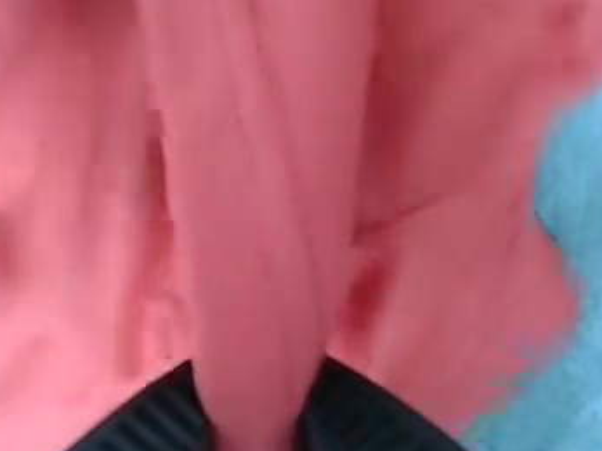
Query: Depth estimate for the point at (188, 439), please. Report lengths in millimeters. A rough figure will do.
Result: 106 millimetres.
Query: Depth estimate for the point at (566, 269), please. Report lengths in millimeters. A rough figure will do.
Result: 169 millimetres.
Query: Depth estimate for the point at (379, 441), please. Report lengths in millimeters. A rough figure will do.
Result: 104 millimetres.
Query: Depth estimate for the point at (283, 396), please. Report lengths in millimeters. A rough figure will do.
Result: 122 millimetres.
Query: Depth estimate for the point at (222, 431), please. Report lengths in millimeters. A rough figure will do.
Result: 121 millimetres.
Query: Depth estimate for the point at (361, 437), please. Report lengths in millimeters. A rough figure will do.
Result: 105 millimetres.
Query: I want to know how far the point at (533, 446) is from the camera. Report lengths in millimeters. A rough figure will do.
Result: 191 millimetres.
